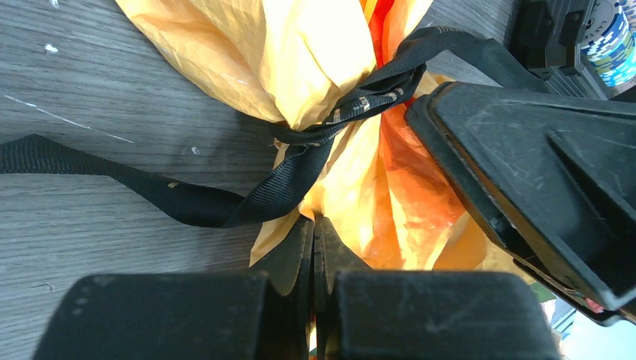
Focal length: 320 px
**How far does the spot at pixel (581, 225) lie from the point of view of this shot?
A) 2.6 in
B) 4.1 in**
B) 4.1 in

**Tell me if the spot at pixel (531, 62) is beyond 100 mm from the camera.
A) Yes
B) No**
A) Yes

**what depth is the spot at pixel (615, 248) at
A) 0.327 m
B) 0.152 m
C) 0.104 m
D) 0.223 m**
C) 0.104 m

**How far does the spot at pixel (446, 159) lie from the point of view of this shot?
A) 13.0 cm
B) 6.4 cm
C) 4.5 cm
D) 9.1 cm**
A) 13.0 cm

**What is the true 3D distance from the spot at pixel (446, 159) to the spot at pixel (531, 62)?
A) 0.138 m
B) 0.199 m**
B) 0.199 m

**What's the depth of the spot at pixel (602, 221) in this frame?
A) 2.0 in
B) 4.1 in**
B) 4.1 in

